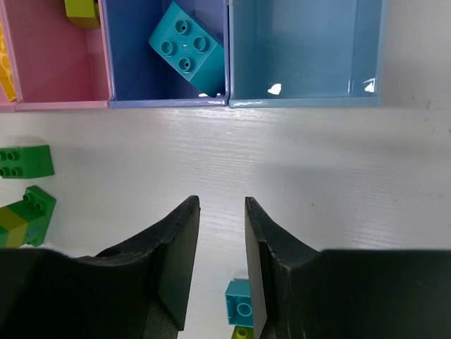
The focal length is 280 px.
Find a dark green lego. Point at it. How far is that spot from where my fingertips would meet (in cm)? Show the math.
Where the fingertips would meet: pixel (220, 203), depth ~ 14.9 cm
Dark green lego: pixel (30, 162), depth ~ 26.9 cm
Forward = object depth - fingertip depth = 26.9 - 14.9 = 12.0 cm
Right of the fingertips ~ -19.2 cm
Down from the fingertips ~ -2.4 cm
Straight-line distance = sqrt(forward**2 + right**2 + down**2) = sqrt(12.0**2 + (-19.2)**2 + (-2.4)**2) = 22.8 cm
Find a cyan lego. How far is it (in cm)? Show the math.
Position in the image: (179, 39)
Edge pixels: (177, 70), (209, 34)
Apparent span = sqrt((209 - 177)**2 + (70 - 34)**2) = 48 px
Physical span ~ 3.1 cm
Distance from the camera = focal length * physical span / apparent span = 280 * 3.1 / 48 = 18.1 cm
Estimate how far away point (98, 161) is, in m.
0.266
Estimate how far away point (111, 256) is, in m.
0.069
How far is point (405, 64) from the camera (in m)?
0.185
